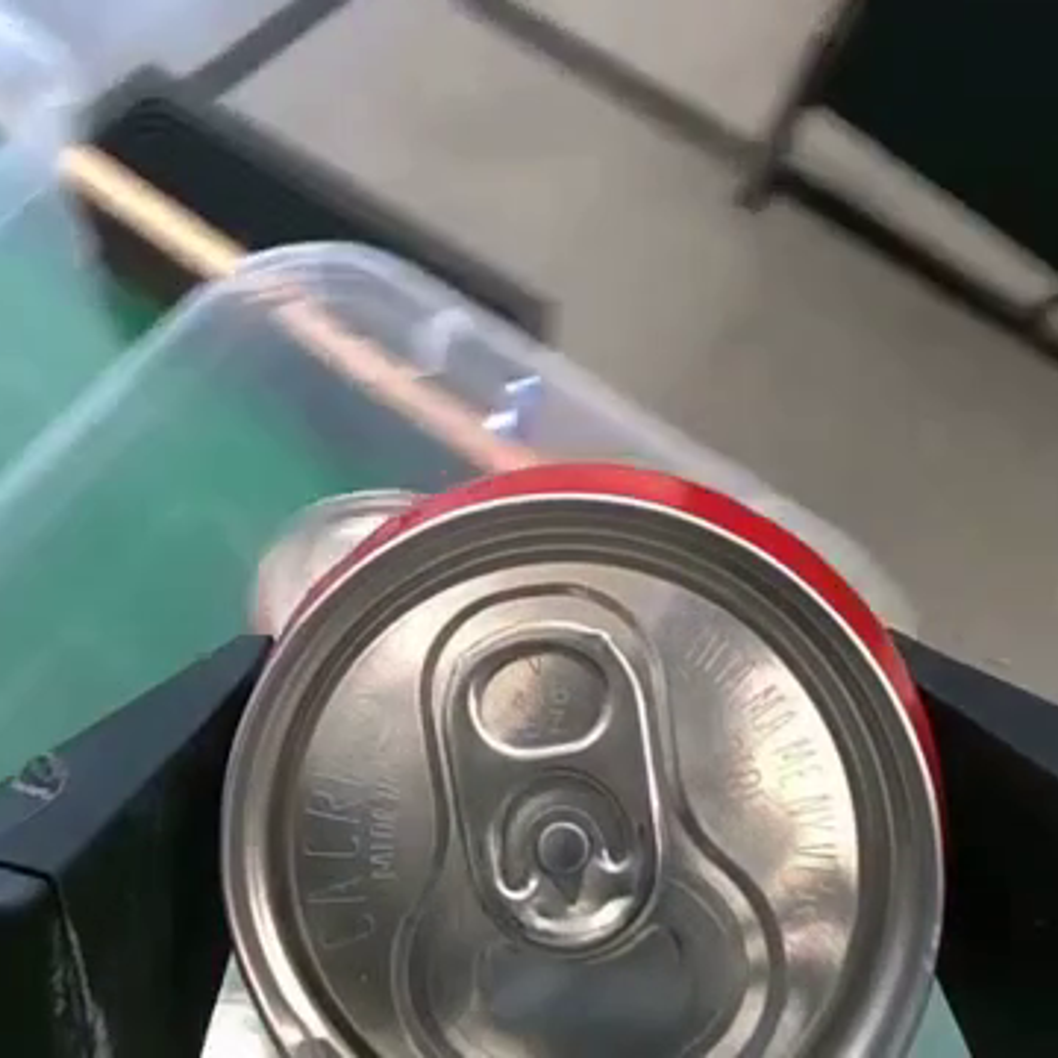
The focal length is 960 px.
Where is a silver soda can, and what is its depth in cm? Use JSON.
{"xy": [583, 850], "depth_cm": 7.8}
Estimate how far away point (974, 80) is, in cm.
135.9
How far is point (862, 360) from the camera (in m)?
1.506
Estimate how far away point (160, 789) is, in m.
0.074
